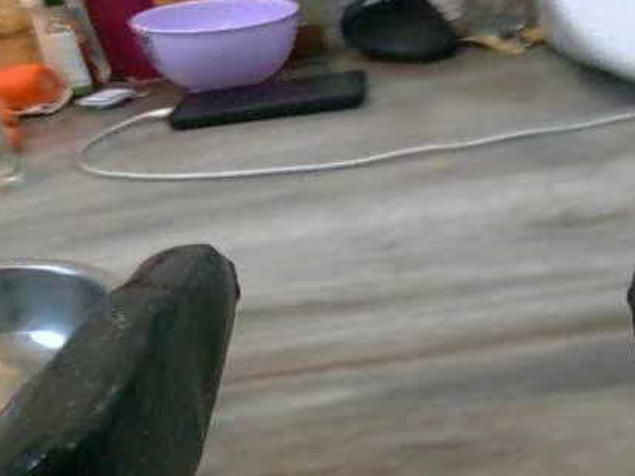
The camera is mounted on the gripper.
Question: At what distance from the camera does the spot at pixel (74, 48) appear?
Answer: 59.5 centimeters

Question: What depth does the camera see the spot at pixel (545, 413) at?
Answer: 16.9 centimeters

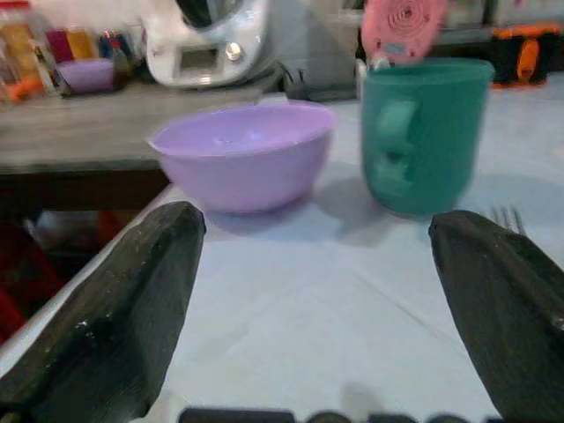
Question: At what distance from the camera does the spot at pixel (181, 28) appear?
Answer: 81.3 centimeters

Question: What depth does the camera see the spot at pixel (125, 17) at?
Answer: 105.2 centimeters

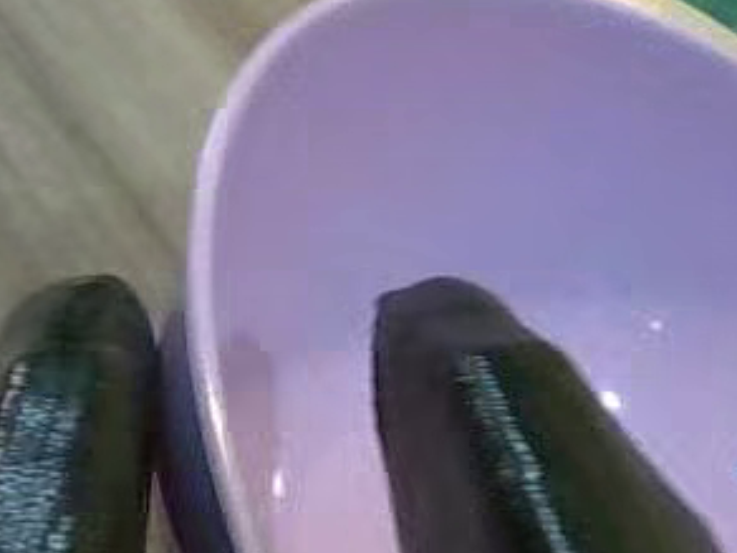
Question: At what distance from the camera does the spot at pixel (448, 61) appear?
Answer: 14.2 centimeters

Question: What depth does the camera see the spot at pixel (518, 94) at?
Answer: 15.4 centimeters

